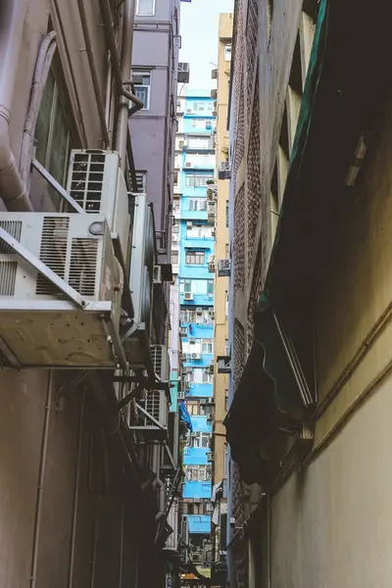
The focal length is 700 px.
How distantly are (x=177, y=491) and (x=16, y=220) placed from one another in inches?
885

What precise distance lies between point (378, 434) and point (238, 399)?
5.03 m

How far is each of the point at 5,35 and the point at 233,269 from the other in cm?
1938

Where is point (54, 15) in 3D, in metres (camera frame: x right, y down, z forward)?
(-1.35, -2.66, 6.71)

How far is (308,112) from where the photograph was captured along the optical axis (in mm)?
4434

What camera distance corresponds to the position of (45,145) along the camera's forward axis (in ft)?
22.1

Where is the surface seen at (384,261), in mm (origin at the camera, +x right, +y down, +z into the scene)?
(1173, -204, 4371)

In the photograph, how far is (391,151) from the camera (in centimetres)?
422

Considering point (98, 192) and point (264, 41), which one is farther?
point (264, 41)

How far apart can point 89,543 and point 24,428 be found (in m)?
4.48

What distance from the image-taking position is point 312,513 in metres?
6.87

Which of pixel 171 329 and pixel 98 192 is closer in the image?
pixel 98 192

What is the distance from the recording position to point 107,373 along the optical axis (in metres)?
9.50

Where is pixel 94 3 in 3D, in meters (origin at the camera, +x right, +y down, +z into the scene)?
(-1.28, -3.67, 8.88)

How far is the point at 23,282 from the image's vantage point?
14.5 feet

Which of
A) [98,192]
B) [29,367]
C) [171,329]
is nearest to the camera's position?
[29,367]

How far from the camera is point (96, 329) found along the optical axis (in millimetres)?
4711

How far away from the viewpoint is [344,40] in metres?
3.87

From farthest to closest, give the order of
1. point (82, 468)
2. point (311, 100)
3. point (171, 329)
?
point (171, 329) → point (82, 468) → point (311, 100)

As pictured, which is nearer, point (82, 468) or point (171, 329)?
point (82, 468)

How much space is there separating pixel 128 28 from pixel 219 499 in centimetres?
2633

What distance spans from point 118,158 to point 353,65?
282cm

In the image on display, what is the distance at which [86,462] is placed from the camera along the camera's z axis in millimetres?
9531
